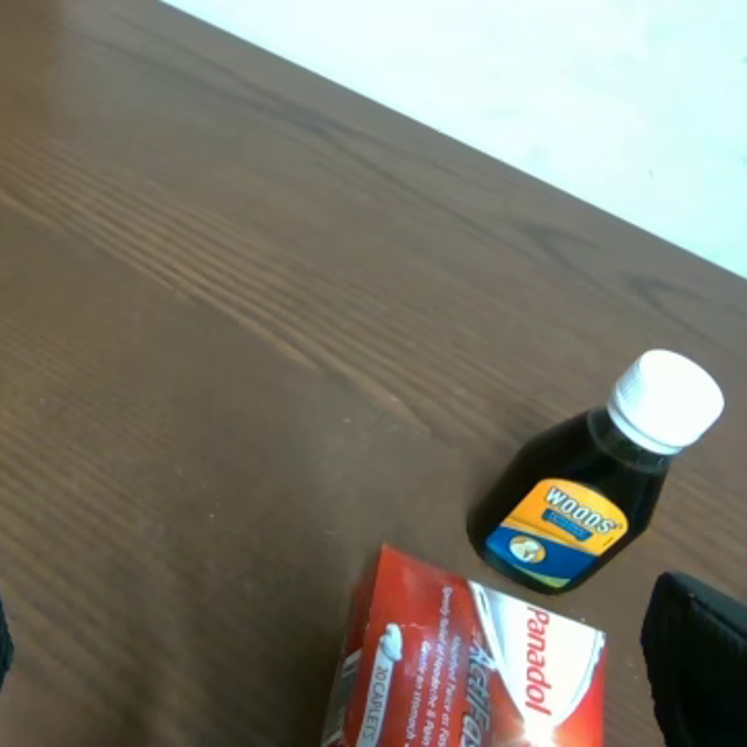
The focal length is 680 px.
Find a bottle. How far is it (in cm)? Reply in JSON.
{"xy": [561, 515], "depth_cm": 25.0}
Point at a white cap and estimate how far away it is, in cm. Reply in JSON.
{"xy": [667, 401], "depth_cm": 21.3}
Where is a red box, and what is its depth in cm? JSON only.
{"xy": [467, 671], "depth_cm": 21.3}
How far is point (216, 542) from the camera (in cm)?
25.9
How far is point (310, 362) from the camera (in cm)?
34.4
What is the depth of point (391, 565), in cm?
23.7
